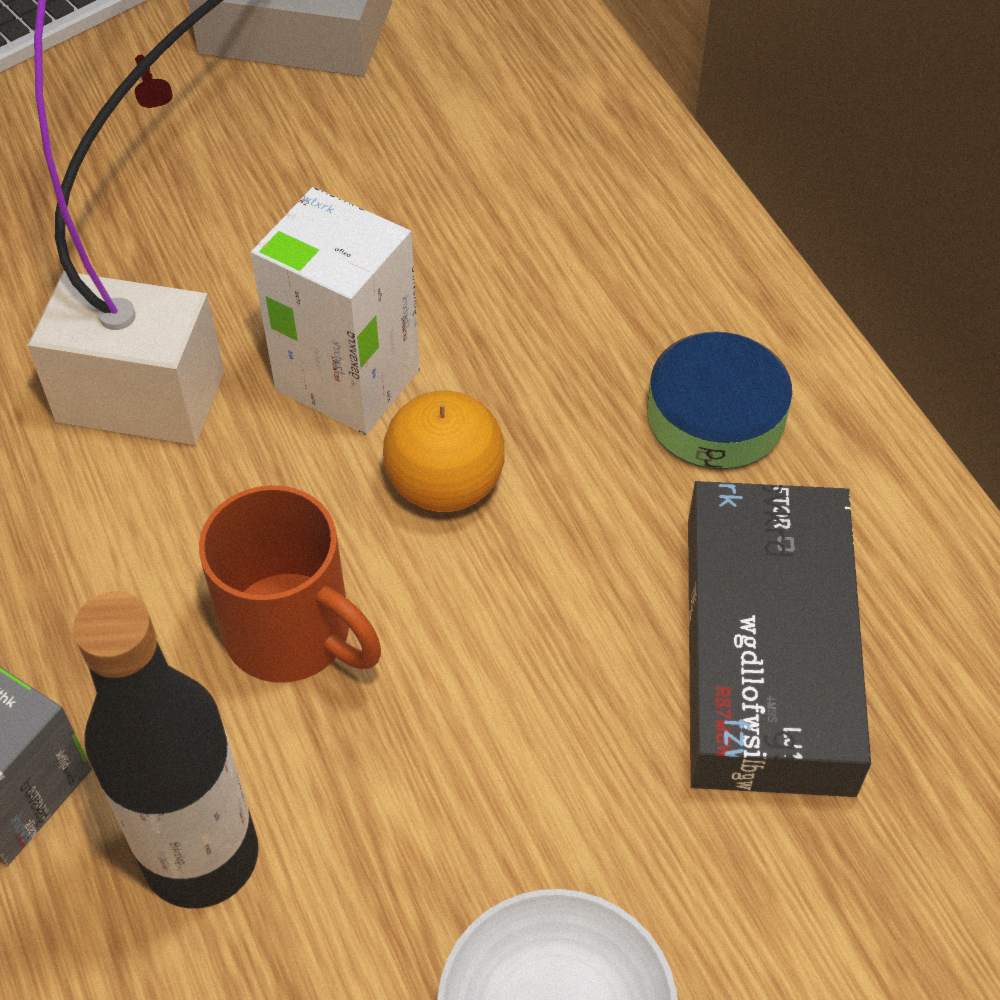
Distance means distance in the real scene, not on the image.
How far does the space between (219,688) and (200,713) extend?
7.22 inches

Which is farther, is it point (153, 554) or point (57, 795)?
point (153, 554)

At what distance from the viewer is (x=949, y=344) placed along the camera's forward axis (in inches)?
61.75

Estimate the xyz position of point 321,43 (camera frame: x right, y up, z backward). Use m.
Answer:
(-0.128, 0.327, -1.146)

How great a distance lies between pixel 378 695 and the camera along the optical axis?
876mm

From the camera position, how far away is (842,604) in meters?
0.861

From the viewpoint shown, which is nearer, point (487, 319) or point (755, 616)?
point (755, 616)

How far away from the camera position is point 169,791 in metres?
0.697

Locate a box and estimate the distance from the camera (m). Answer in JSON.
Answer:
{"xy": [775, 641], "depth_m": 0.848}

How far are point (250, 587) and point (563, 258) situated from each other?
1.042ft

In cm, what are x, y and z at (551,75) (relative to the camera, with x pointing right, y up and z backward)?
(3.8, 30.9, -116.6)

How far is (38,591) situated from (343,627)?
18.1 cm

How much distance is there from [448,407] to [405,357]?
0.272ft

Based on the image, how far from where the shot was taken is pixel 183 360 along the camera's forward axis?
92.2 cm

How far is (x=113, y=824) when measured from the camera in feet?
2.731

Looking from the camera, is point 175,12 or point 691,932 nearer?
point 691,932

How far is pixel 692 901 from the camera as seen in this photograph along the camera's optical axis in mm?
809

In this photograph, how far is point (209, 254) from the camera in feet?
3.491
